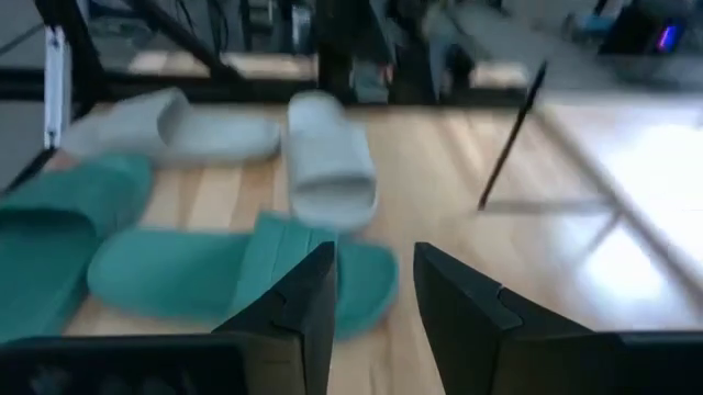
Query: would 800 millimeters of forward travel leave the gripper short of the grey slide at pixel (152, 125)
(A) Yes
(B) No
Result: (B)
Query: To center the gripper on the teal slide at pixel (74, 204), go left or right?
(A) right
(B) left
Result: (B)
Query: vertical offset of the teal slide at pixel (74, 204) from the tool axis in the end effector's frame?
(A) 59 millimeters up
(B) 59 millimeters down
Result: (B)
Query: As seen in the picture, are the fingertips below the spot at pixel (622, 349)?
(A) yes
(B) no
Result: (B)
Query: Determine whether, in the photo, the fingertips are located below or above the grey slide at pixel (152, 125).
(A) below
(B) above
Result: (A)
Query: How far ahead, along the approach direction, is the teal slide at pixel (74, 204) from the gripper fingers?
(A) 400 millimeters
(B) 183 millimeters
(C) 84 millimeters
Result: (B)
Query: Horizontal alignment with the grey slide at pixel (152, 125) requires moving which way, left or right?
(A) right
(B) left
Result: (B)
